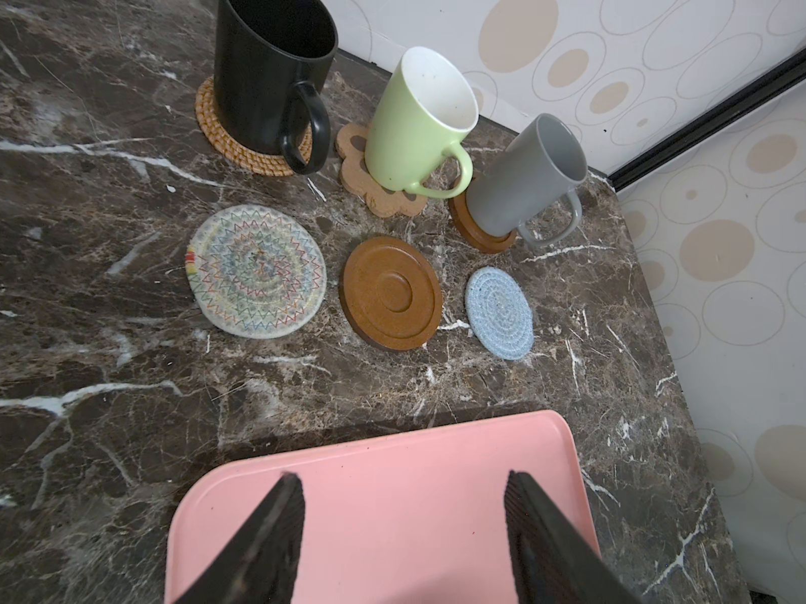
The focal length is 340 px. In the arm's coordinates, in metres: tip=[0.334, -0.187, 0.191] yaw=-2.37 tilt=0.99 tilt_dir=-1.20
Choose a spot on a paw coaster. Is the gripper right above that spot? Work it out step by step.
Paw coaster: at (384, 202)
Where the gripper would land: (270, 477)
Offset right in the picture ≈ 0.079 m
Offset up in the picture ≈ 0.245 m
Picture right, in the arm's axes = (cos(yaw), sin(yaw)) = (cos(-2.37), sin(-2.37)) = (-0.717, -0.697)
Picture up, in the arm's axes = (-sin(yaw), cos(yaw)) = (0.697, -0.717)
Move = offset right × picture right + offset up × picture up = 0.079 × (-0.717, -0.697) + 0.245 × (0.697, -0.717) = (0.114, -0.231) m
Goal = tip + move = (0.334, -0.187) + (0.114, -0.231) = (0.448, -0.418) m
Length of the move = √(0.114² + (-0.231)²) = 0.258 m
Lined up (within 0.02 m)? 0.258 ≥ 0.02, so no
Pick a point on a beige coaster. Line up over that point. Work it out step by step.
Beige coaster: at (256, 270)
Where the gripper would land: (270, 477)
Offset right in the picture ≈ -0.032 m
Offset up in the picture ≈ 0.140 m
Picture right, in the arm's axes = (cos(yaw), sin(yaw)) = (cos(-2.37), sin(-2.37)) = (-0.717, -0.697)
Picture up, in the arm's axes = (-sin(yaw), cos(yaw)) = (0.697, -0.717)
Move = offset right × picture right + offset up × picture up = -0.032 × (-0.717, -0.697) + 0.140 × (0.697, -0.717) = (0.121, -0.078) m
Goal = tip + move = (0.334, -0.187) + (0.121, -0.078) = (0.455, -0.265) m
Length of the move = √(0.121² + (-0.078)²) = 0.144 m
Lined up already (within 0.02 m)? 0.144 ≥ 0.02, so no
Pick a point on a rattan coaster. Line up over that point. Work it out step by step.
Rattan coaster: at (210, 117)
Where the gripper would land: (270, 477)
Offset right in the picture ≈ -0.089 m
Offset up in the picture ≈ 0.266 m
Picture right, in the arm's axes = (cos(yaw), sin(yaw)) = (cos(-2.37), sin(-2.37)) = (-0.717, -0.697)
Picture up, in the arm's axes = (-sin(yaw), cos(yaw)) = (0.697, -0.717)
Move = offset right × picture right + offset up × picture up = -0.089 × (-0.717, -0.697) + 0.266 × (0.697, -0.717) = (0.249, -0.129) m
Goal = tip + move = (0.334, -0.187) + (0.249, -0.129) = (0.583, -0.316) m
Length of the move = √(0.249² + (-0.129)²) = 0.280 m
Lined up already (within 0.02 m)? 0.280 ≥ 0.02, so no
